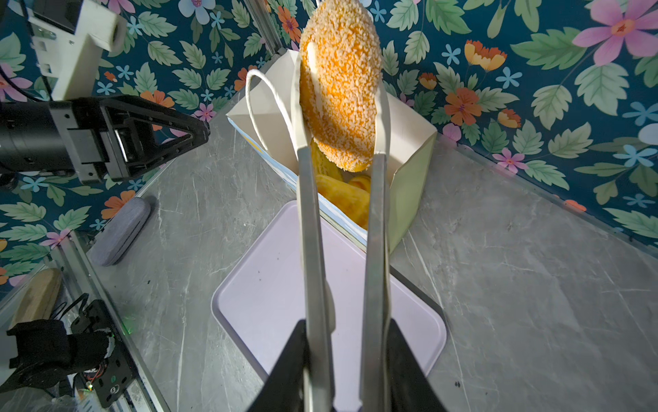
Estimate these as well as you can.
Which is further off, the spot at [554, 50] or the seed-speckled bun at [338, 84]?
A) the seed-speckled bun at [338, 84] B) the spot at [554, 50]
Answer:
B
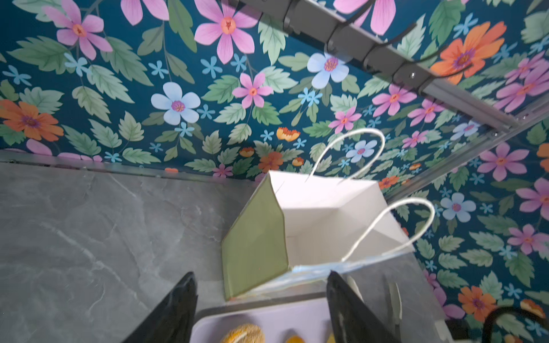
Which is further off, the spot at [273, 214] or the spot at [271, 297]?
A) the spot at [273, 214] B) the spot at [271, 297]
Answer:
B
